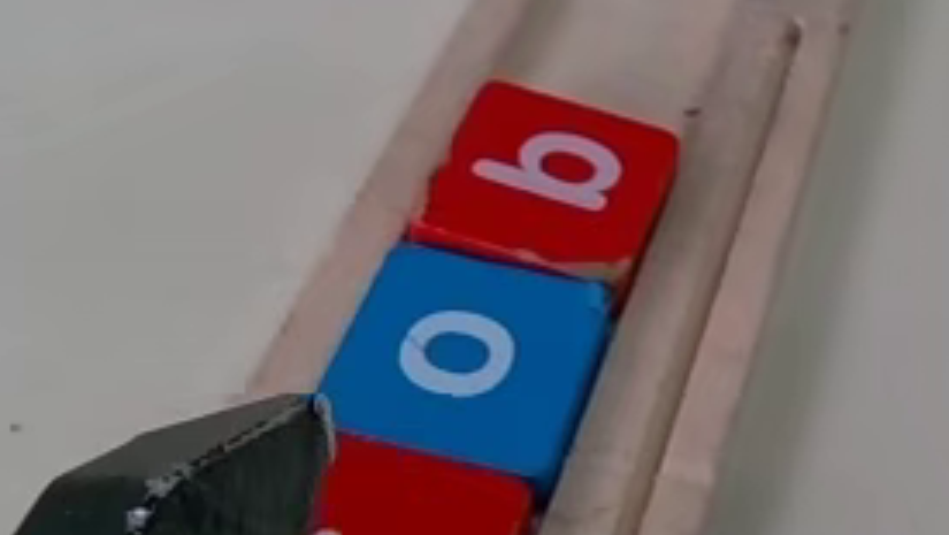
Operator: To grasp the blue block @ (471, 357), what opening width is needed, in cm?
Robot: about 3.1 cm
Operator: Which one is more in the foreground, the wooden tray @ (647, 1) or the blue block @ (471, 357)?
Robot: the blue block
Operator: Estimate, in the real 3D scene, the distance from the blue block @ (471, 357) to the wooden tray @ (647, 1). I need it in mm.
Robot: about 86 mm
